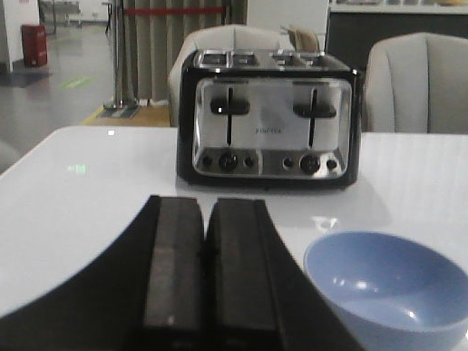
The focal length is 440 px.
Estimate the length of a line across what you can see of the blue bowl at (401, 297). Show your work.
True size ≈ 13.3 cm
Opposite edges: (338, 233), (452, 347)
Apparent size = √((452 − 338)² + (347 − 233)²) = 161 px
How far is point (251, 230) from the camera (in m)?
0.098
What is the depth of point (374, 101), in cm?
131.8
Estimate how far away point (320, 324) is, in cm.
7.0
